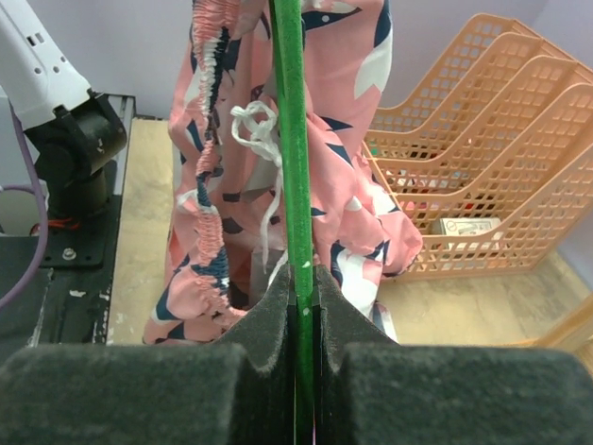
How distant is pixel (114, 196) from pixel (56, 128)?
1: 12.0 in
2: 3.2 in
3: 6.2 in
3
Find the real distance, not the image one, between pixel (100, 89) and pixel (507, 57).
1: 69.5 in
2: 16.5 in
3: 26.7 in
4: 43.1 in
3
Is the camera more than 40 in away from pixel (100, 89)?
1: No
2: Yes
1
Which one is more distant from the lens: pixel (56, 128) or pixel (421, 142)?
1: pixel (56, 128)
2: pixel (421, 142)
2
From where this photo was taken, how far away is pixel (38, 96)?
1: 7.1 in
2: 15.6 in
2
Judge whether pixel (82, 33) lies more than 10 in away from the camera.
1: Yes
2: No
1
